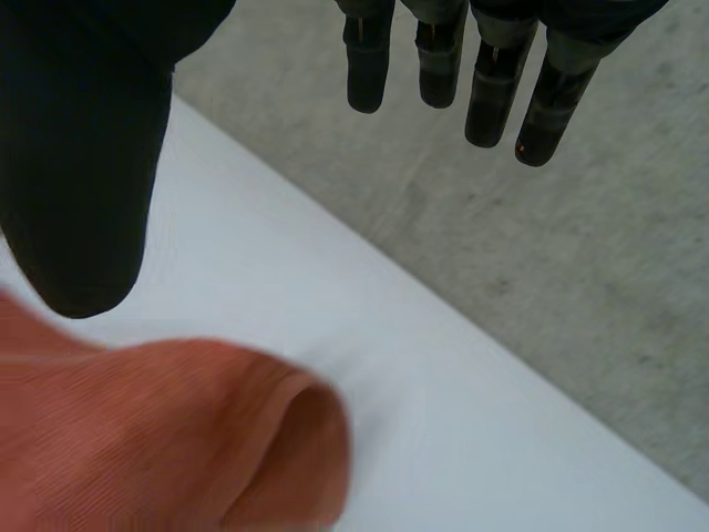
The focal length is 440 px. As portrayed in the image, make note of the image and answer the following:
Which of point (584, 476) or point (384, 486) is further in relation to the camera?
point (584, 476)

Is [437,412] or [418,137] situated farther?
[418,137]

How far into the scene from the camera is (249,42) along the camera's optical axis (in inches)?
30.37

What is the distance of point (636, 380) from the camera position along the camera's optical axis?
22.76 inches

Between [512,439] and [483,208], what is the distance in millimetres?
318

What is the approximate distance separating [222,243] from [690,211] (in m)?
0.559

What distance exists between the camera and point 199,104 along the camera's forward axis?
0.843 m

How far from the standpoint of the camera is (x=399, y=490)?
0.333m

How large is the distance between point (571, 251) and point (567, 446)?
24.9cm

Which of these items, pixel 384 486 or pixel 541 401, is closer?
pixel 384 486

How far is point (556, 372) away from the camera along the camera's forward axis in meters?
0.622

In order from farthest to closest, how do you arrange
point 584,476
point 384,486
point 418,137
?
point 418,137 → point 584,476 → point 384,486

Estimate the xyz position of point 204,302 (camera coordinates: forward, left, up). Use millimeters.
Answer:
(394, 132, -36)

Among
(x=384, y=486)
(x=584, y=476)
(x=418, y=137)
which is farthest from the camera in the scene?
(x=418, y=137)

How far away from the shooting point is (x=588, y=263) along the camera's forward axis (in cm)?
58.3

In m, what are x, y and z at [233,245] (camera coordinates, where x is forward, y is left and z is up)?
(0.497, 0.134, 0.019)

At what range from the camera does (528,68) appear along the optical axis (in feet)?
1.893

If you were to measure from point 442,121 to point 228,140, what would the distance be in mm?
391

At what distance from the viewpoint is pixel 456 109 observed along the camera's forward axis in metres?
0.628

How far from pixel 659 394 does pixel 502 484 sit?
1.056 ft

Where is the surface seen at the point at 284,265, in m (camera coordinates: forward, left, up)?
(0.516, 0.078, -0.004)

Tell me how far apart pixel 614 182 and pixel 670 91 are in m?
0.117

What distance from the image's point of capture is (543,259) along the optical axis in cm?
60.8
